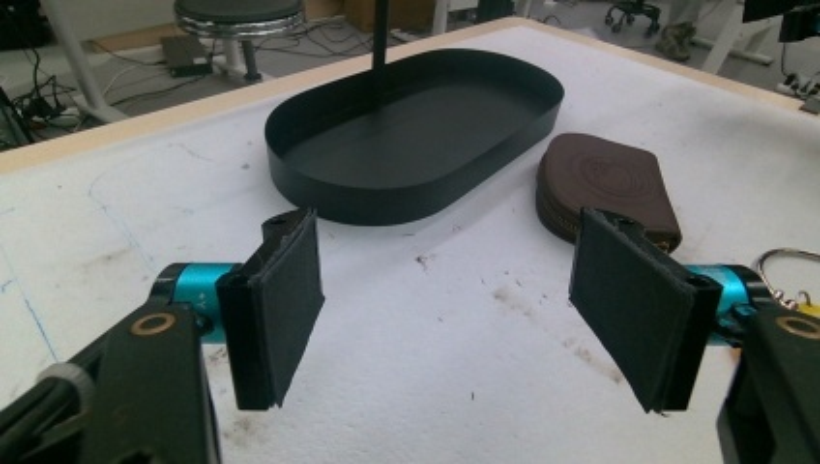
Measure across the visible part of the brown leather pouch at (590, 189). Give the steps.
Actual size ≈ 8.4 cm
Endpoints: (538, 183), (667, 198)
Size in pixels = √((667 - 538)² + (198 - 183)²) = 130 px
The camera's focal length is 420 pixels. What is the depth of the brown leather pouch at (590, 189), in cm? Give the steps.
Depth = focal length · actual size / size in pixels = 420 · 8.4 / 130 = 27.1 cm
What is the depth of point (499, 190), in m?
0.31
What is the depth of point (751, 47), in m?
2.60
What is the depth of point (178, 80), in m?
1.84
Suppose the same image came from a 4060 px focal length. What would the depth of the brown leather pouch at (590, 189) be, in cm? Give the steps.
Depth = focal length · actual size / size in pixels = 4060 · 8.4 / 130 = 262.3 cm
